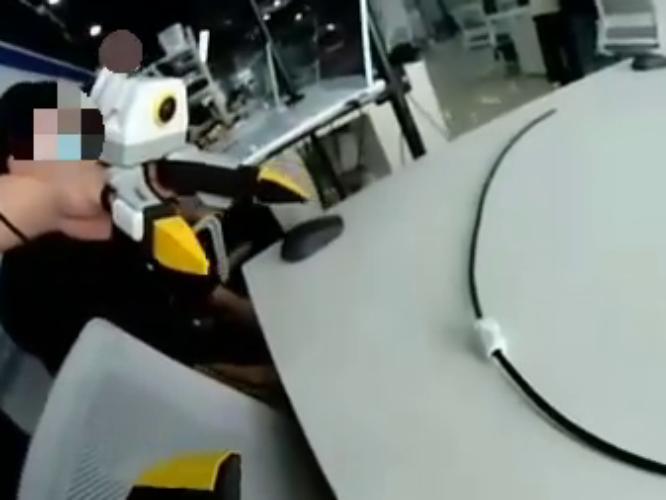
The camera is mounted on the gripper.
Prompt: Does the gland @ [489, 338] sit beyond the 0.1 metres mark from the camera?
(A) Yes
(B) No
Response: A

